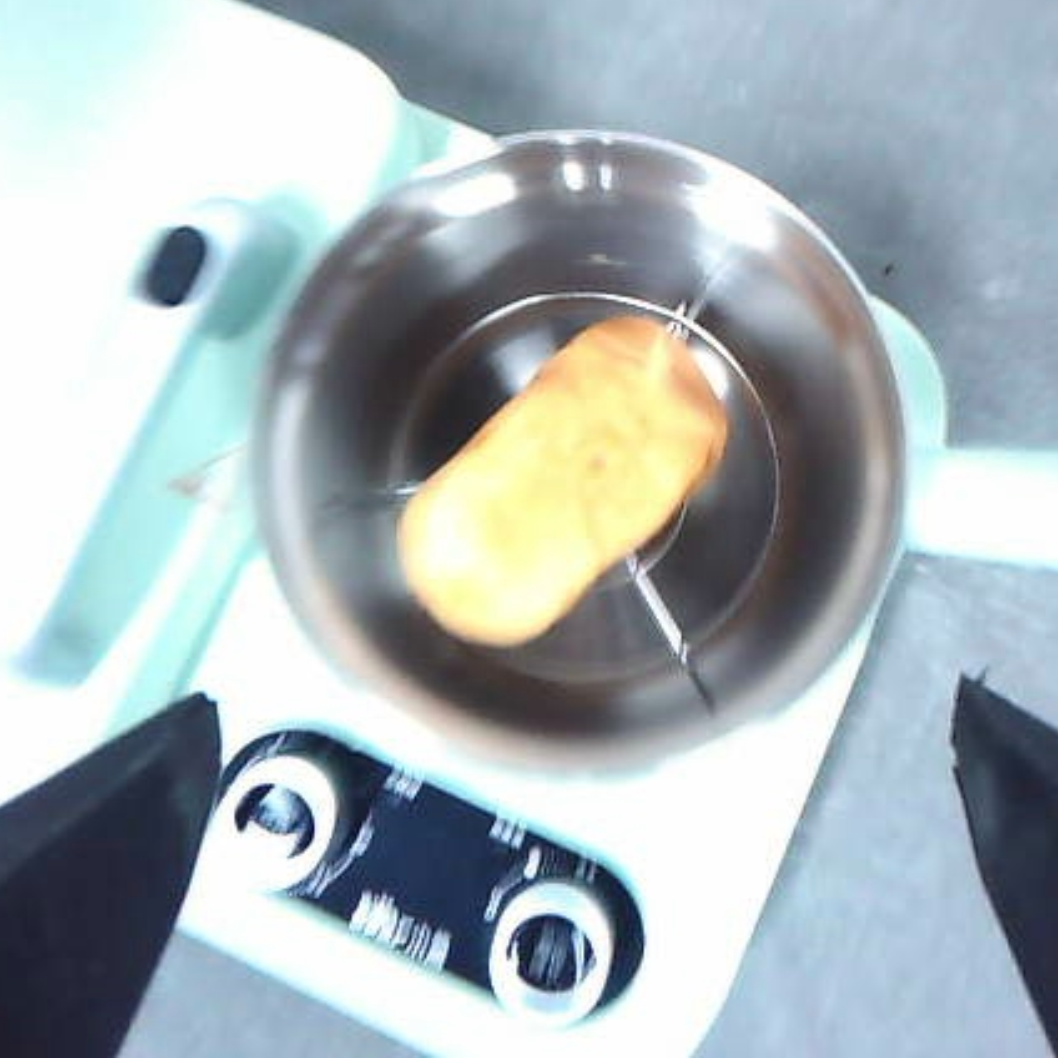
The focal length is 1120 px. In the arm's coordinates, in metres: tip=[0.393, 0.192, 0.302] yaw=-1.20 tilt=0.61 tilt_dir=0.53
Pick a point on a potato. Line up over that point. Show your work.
Potato: at (562, 475)
Spot straight below the gripper: (648, 723)
Gap right in the image ≈ -0.020 m
Gap up in the image ≈ 0.056 m
Image right, in the arm's axes = (cos(yaw), sin(yaw)) = (cos(-1.20), sin(-1.20)) = (0.362, -0.932)
Image up, in the arm's axes = (-sin(yaw), cos(yaw)) = (0.932, 0.362)
Move = gap right × image right + gap up × image up = -0.020 × (0.362, -0.932) + 0.056 × (0.932, 0.362) = (0.045, 0.039) m
New position = tip + move = (0.393, 0.192) + (0.045, 0.039) = (0.438, 0.231) m
Length of the move = √(0.045² + 0.039²) = 0.060 m
Lined up before moving (within 0.02 m)? 0.060 ≥ 0.02, so no
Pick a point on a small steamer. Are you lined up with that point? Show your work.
Small steamer: at (814, 360)
Spot straight below the gripper: (648, 723)
Gap right in the image ≈ 0.039 m
Gap up in the image ≈ 0.083 m
Image right, in the arm's axes = (cos(yaw), sin(yaw)) = (cos(-1.20), sin(-1.20)) = (0.362, -0.932)
Image up, in the arm's axes = (-sin(yaw), cos(yaw)) = (0.932, 0.362)
Move = gap right × image right + gap up × image up = 0.039 × (0.362, -0.932) + 0.083 × (0.932, 0.362) = (0.091, -0.006) m
New position = tip + move = (0.393, 0.192) + (0.091, -0.006) = (0.484, 0.186) m
Length of the move = √(0.091² + (-0.006)²) = 0.091 m
Lined up (within 0.02 m)? 0.091 ≥ 0.02, so no
